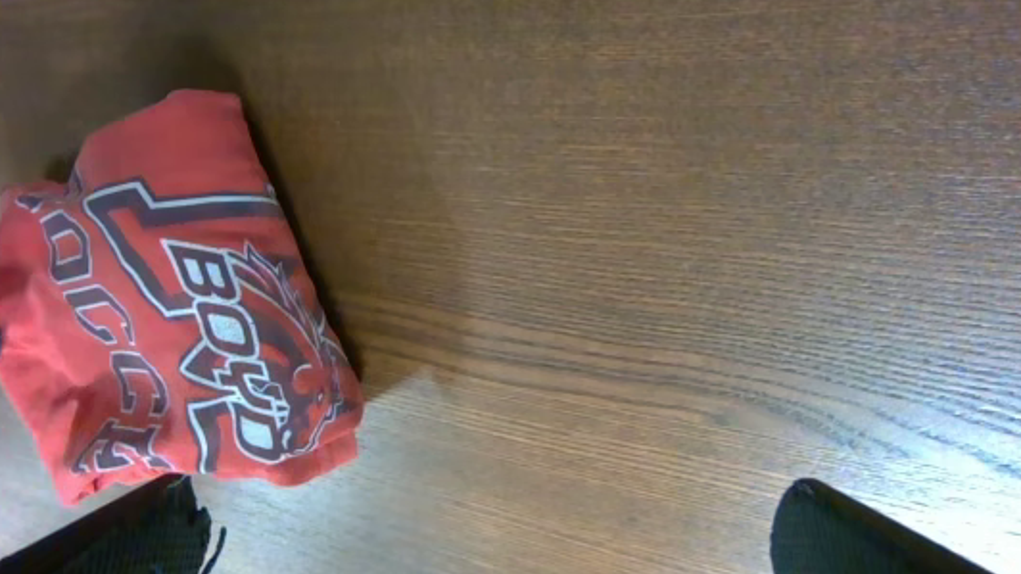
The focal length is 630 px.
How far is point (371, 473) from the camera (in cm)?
33.0
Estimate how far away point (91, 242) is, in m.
0.274
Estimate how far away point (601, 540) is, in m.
0.282
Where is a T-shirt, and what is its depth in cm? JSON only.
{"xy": [175, 371], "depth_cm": 27.6}
